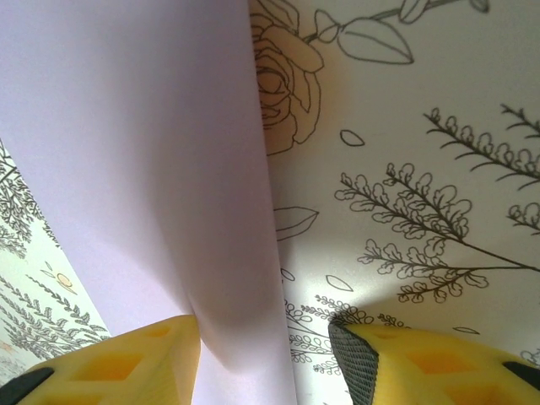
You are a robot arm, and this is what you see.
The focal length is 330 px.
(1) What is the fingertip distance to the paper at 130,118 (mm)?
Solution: About 67 millimetres.
